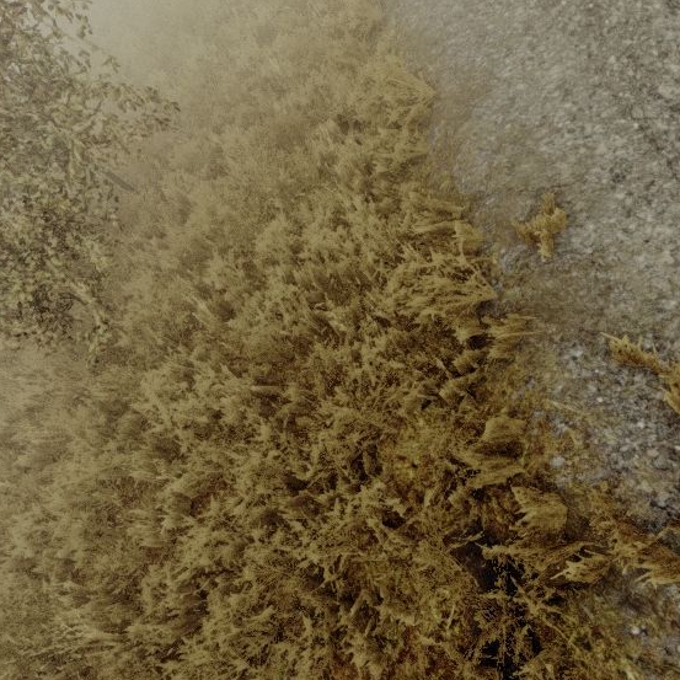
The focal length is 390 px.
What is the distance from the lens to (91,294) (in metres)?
3.99

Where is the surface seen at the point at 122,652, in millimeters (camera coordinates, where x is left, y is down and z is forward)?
(1715, 2468, 3075)

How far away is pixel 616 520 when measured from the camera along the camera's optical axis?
6.07 feet

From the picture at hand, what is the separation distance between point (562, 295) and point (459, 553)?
6.00ft

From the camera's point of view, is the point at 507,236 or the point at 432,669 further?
the point at 507,236

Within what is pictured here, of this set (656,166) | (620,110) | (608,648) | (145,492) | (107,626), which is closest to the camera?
(608,648)

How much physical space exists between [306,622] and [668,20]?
4.79m

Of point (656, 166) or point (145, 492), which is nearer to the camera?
point (656, 166)

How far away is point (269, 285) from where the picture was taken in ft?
13.2

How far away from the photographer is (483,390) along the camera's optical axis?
2.89 metres

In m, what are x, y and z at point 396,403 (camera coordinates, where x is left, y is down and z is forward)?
(-0.44, 0.50, 3.05)

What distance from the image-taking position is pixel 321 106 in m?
5.05

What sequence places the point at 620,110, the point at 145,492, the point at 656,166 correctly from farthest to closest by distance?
1. the point at 145,492
2. the point at 620,110
3. the point at 656,166

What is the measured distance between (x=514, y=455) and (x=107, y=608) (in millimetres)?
3475

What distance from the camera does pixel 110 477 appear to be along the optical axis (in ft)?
12.4

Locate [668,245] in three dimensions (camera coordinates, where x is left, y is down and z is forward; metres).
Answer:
(-1.97, -0.56, 2.33)

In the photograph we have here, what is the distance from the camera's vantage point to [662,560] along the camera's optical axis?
5.61 ft

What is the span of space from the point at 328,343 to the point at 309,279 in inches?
31.9

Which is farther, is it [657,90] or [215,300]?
[215,300]

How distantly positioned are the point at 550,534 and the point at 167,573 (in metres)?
2.77

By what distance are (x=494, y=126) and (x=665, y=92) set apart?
44.3 inches

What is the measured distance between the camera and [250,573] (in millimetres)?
2633

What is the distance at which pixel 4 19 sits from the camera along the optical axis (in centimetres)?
405
